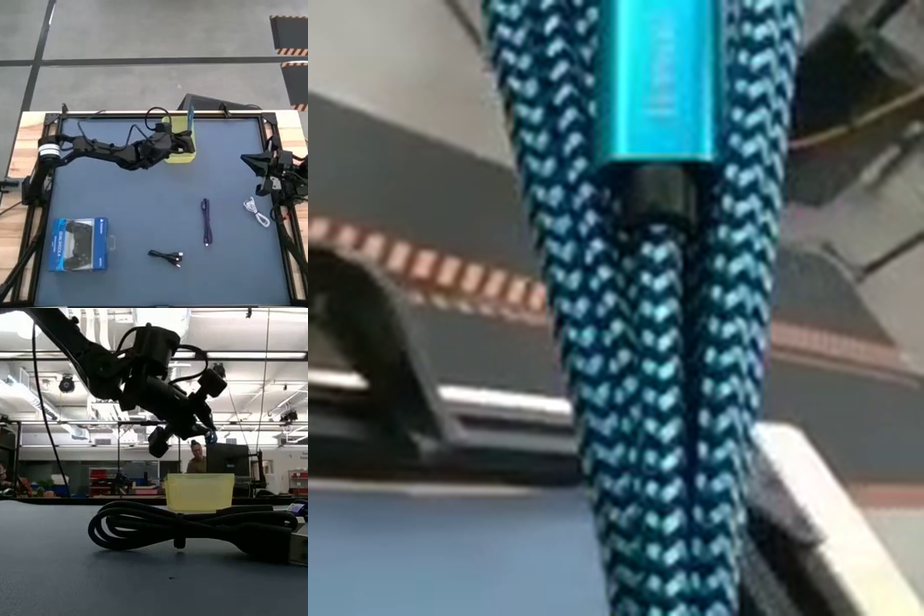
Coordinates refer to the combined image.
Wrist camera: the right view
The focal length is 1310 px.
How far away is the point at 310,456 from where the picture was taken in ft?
1.170

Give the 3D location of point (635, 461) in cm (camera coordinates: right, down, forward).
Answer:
(0.2, 1.3, 10.6)

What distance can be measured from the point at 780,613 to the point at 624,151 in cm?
37.9

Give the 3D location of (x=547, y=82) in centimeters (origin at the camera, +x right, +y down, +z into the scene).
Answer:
(-0.6, -2.0, 11.9)

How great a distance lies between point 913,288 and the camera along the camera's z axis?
15.258ft

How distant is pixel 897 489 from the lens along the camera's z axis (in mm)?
3225

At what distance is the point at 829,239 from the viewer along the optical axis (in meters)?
4.334

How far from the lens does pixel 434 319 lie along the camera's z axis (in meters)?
2.299

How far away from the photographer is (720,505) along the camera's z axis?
0.346 feet

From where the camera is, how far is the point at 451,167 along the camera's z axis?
279.7cm

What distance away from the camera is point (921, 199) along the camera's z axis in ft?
17.187

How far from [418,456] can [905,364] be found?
370.1 centimetres
